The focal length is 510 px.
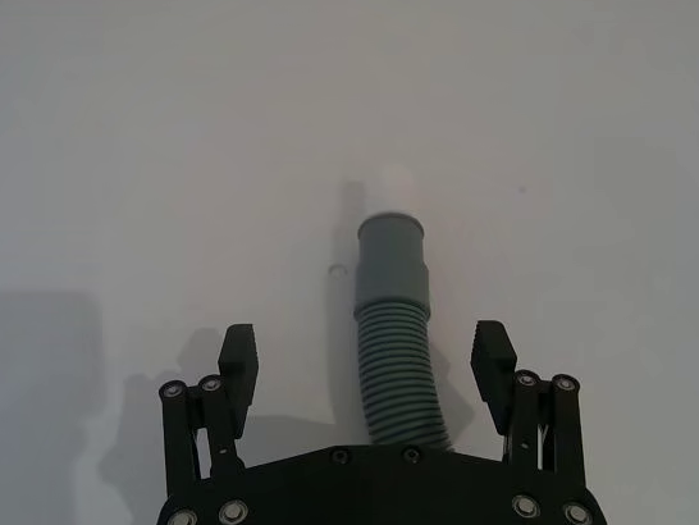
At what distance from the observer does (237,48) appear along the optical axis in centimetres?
28.4

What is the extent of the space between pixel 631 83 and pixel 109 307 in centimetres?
31.0

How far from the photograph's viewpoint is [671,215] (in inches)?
9.95

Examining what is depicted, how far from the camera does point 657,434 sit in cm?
19.4

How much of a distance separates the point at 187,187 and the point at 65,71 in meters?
0.102

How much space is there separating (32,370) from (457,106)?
9.23 inches

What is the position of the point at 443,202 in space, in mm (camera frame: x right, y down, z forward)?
(44, -28, 240)

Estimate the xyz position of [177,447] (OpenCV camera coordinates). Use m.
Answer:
(-0.045, 0.048, 0.128)

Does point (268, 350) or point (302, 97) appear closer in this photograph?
point (268, 350)

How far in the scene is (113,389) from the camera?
0.177m

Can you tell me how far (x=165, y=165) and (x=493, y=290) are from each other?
158mm

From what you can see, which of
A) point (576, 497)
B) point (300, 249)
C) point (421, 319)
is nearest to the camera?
point (576, 497)

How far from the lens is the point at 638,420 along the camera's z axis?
196 millimetres

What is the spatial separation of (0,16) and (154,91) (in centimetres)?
10.8

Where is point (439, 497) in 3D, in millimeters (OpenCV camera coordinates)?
(19, 49, 102)

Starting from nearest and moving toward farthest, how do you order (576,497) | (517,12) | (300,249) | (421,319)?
(576,497) → (421,319) → (300,249) → (517,12)

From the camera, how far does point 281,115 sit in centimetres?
25.9

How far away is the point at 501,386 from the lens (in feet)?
0.488

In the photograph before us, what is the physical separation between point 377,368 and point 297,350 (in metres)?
0.046

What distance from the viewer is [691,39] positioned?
0.334 metres

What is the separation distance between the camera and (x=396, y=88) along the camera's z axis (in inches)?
11.04

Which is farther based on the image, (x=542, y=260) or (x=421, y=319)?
(x=542, y=260)

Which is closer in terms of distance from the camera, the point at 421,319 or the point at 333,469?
the point at 333,469
